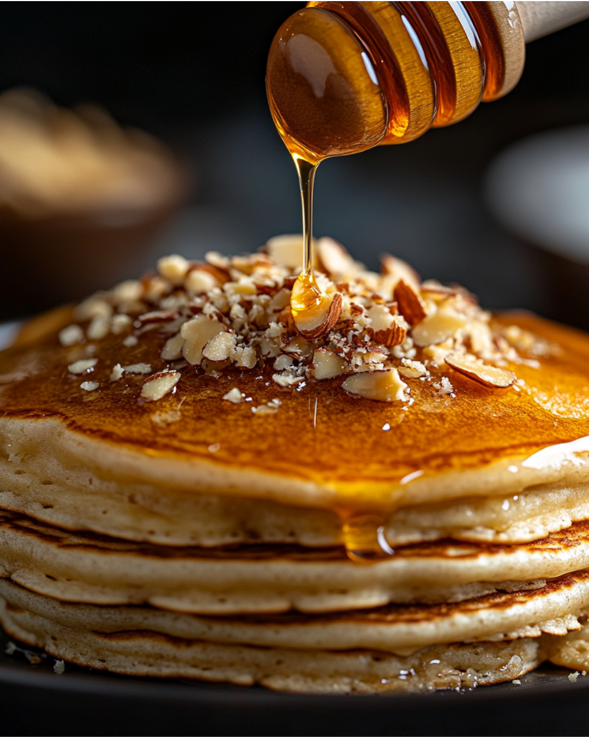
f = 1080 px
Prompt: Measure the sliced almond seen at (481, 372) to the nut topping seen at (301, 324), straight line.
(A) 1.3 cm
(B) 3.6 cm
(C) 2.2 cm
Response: B

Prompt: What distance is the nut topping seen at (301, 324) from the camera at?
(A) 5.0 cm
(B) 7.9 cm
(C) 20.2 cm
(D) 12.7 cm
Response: C

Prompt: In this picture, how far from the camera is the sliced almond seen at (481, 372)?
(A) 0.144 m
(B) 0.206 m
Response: B

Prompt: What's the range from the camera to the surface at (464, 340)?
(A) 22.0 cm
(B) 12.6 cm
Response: A

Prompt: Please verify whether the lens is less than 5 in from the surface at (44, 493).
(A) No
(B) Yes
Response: A

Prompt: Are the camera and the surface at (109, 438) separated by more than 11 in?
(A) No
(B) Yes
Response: A

